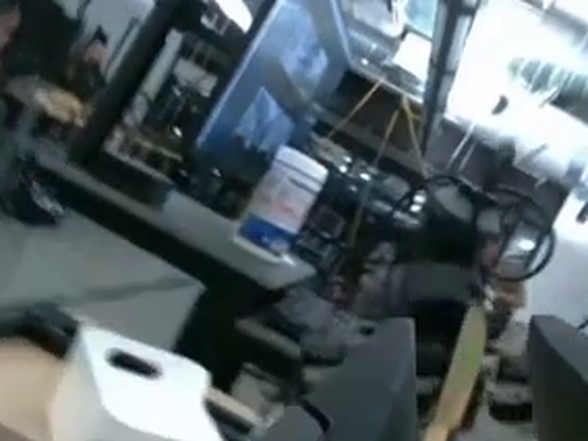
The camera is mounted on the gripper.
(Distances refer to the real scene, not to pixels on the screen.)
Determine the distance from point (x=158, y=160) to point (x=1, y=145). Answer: 3.90 metres
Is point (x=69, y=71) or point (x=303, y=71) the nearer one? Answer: point (x=303, y=71)
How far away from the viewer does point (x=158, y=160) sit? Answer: 1.27 metres
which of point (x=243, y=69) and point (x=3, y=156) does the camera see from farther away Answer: point (x=3, y=156)
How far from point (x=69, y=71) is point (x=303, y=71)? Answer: 3.81 metres
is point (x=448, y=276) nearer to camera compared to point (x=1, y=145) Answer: yep
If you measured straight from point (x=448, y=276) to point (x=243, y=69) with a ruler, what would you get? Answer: 0.73 metres
